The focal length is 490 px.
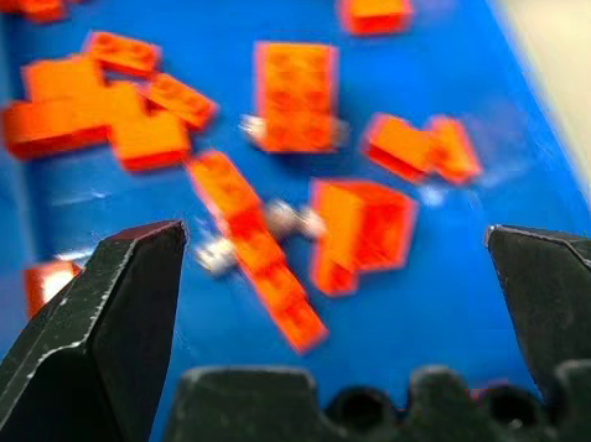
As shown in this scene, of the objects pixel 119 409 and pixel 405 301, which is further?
pixel 405 301

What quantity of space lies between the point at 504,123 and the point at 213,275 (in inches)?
5.28

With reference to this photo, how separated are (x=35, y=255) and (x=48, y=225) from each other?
1.4 cm

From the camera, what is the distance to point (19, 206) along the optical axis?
0.640ft

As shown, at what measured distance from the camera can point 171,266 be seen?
91mm

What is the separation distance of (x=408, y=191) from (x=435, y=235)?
0.076 feet

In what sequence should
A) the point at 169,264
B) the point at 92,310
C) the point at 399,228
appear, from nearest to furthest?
the point at 92,310 → the point at 169,264 → the point at 399,228

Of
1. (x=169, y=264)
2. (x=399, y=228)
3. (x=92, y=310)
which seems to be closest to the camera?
(x=92, y=310)

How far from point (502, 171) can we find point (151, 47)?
16.8cm

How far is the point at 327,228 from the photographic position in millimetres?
199

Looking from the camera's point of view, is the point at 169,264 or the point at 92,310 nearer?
the point at 92,310

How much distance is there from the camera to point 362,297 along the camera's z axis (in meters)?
0.20

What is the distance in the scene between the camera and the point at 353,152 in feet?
0.74

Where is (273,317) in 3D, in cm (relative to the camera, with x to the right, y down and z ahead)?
(-0.9, 3.8, 19.3)

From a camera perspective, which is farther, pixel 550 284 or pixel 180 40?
pixel 180 40

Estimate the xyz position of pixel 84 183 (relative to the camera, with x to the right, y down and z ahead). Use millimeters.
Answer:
(-89, -16, 208)

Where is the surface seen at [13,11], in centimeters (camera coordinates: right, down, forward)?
(-13.1, -9.7, 22.9)

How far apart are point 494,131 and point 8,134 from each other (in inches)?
7.92

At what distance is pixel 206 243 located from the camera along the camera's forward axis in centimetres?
20.0

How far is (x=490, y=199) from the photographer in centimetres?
21.4

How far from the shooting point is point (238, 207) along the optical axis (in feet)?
0.63

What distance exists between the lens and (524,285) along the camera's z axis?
0.09 m

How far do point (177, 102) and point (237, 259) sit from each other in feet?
0.25
